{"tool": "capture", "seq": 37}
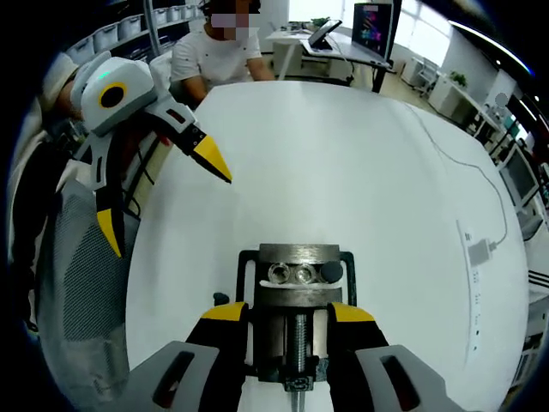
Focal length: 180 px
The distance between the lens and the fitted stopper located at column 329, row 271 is 14.2 cm.
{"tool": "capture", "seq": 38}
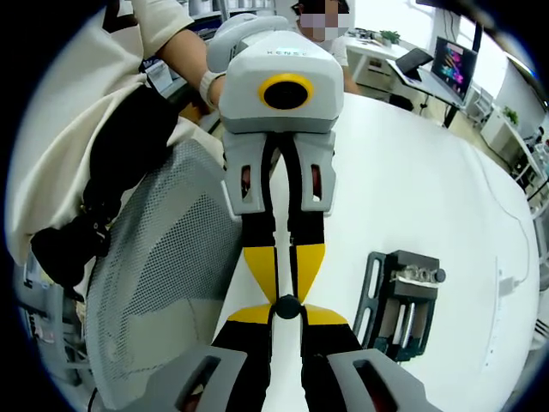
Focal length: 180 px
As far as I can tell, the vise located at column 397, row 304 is 18.7 cm from the camera.
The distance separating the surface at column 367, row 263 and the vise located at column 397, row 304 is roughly 7.7 cm.
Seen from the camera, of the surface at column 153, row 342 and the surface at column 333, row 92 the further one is the surface at column 153, row 342.
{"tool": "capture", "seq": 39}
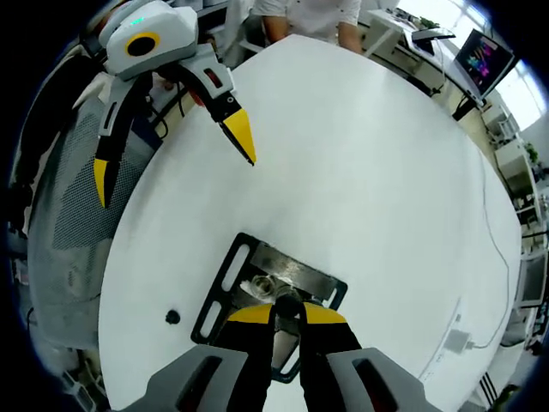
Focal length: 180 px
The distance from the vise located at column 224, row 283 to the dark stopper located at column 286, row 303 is 9.4 cm.
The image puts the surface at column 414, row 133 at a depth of 24.4 cm.
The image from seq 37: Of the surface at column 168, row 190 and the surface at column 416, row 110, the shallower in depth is the surface at column 168, row 190.
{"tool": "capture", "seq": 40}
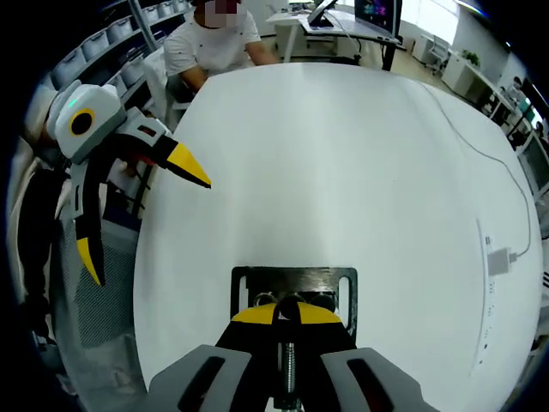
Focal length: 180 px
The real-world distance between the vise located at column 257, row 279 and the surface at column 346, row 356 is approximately 10.8 cm.
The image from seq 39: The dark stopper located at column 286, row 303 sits 11.7 cm from the camera.
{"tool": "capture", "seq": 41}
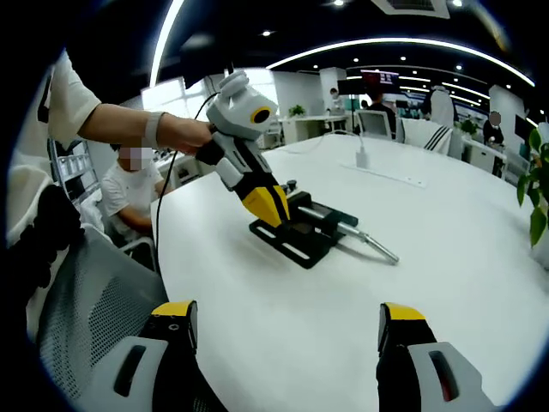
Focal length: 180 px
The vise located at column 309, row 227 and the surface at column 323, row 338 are 16.1 cm apart.
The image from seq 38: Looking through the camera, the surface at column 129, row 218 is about 15.1 cm away.
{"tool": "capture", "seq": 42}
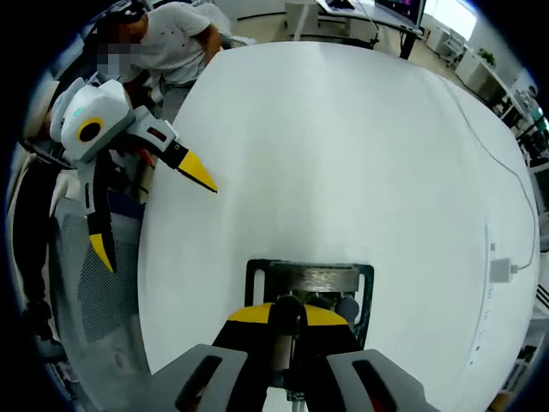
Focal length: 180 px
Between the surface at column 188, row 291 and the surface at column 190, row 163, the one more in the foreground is the surface at column 190, row 163.
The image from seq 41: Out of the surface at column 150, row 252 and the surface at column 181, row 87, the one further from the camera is the surface at column 181, row 87.
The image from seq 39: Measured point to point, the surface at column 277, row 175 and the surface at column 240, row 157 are 5.3 cm apart.
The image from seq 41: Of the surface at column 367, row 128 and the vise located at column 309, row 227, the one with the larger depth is the surface at column 367, row 128.
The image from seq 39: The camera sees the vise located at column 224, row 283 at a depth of 18.2 cm.
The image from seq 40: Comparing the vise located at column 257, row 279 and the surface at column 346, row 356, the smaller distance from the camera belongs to the surface at column 346, row 356.
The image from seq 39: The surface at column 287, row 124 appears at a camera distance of 22.7 cm.
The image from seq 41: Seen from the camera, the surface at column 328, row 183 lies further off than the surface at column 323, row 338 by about 30.2 cm.
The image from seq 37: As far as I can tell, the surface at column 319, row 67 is 237.4 cm from the camera.
